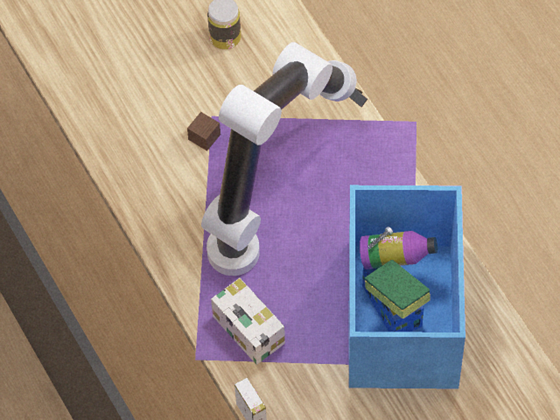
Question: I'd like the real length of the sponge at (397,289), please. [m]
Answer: 0.11 m.

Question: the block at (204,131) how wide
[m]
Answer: 0.06 m.

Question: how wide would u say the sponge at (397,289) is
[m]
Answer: 0.07 m.

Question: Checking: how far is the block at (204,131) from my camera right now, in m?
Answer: 4.24 m.

